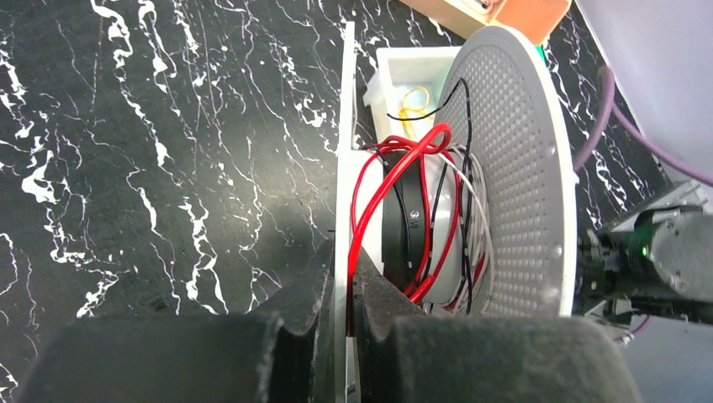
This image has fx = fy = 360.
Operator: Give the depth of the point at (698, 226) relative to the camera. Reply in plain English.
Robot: I'd say 23.3 cm.
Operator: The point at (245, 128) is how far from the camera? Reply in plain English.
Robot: The depth is 45.0 cm.
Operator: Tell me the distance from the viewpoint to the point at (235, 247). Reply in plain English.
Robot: Depth: 42.6 cm.
